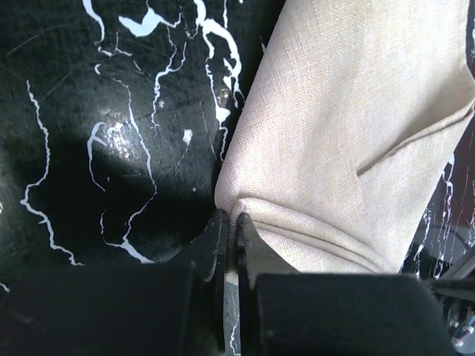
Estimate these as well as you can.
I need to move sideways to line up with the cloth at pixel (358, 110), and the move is 3 inches right.
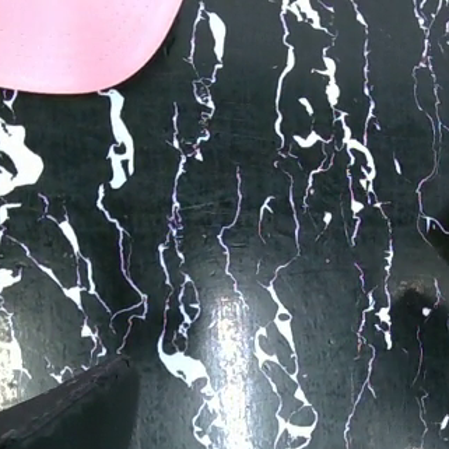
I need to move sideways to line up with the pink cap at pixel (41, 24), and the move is 5 inches left.
